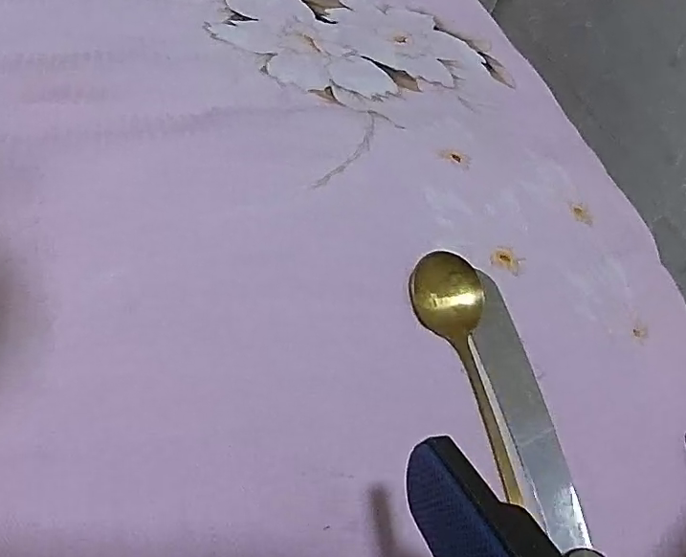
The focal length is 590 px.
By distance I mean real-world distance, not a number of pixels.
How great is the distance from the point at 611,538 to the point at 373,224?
0.136 m

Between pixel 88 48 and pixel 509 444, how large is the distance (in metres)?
0.213

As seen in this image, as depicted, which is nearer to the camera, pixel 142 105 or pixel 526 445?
pixel 526 445

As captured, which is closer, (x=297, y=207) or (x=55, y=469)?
(x=55, y=469)

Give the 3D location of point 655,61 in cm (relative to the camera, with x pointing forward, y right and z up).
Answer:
(69.1, 45.1, 28.3)

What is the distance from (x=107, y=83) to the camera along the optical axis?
200 mm

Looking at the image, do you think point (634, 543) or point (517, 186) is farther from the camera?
point (517, 186)

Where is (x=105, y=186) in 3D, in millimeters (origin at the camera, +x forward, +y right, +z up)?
(170, -73, 29)

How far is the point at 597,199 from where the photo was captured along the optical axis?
0.287m

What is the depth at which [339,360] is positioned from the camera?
0.165 m

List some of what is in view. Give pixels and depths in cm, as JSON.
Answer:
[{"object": "knife", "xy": [522, 395], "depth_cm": 18.6}, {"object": "spoon", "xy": [451, 295], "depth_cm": 18.8}]

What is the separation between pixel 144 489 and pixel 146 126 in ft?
0.416

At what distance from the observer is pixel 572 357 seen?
0.207 m

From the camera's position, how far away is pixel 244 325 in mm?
160

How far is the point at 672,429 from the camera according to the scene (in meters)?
0.210

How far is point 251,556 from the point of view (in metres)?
0.123

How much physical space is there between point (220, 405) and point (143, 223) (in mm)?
62

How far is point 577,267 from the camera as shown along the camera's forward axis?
0.241m
